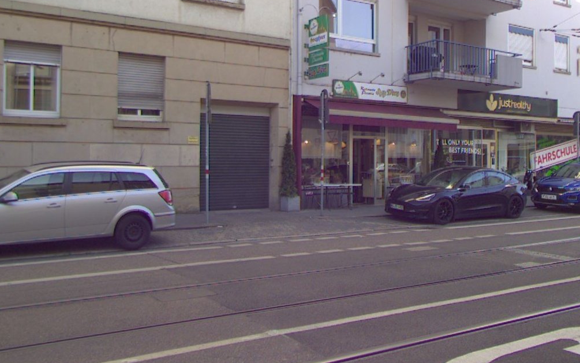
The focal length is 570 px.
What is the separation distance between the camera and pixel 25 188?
10873 millimetres

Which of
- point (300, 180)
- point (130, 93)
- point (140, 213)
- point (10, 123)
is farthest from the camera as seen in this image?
point (300, 180)

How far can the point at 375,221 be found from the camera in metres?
13.9

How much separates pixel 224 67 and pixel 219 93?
683 mm

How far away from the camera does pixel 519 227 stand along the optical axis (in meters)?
12.4

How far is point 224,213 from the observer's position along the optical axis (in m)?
14.4

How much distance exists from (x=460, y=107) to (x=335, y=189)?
6.10m

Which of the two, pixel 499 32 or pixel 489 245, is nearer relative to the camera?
pixel 489 245

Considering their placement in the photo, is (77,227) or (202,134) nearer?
(77,227)

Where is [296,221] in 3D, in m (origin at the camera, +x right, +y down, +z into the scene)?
(0.16, 0.90, 13.43)

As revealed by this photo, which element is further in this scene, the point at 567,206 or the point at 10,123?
the point at 567,206

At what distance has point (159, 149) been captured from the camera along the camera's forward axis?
48.0ft

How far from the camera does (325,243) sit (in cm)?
1010

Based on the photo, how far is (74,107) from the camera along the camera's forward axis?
44.4 ft

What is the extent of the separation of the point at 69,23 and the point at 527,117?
1786 centimetres

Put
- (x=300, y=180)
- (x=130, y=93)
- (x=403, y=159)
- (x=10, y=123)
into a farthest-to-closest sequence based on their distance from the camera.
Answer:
1. (x=403, y=159)
2. (x=300, y=180)
3. (x=130, y=93)
4. (x=10, y=123)

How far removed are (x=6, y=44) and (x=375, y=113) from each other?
1000 centimetres

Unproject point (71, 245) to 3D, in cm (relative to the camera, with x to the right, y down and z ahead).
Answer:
(-384, 108, 1028)

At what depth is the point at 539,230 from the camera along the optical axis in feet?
38.5

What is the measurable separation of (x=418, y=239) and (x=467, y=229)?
2317mm

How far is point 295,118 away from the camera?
16.6 m

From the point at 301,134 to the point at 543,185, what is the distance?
7.97 m

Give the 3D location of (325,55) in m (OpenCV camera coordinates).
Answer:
(1.09, -3.70, 17.21)
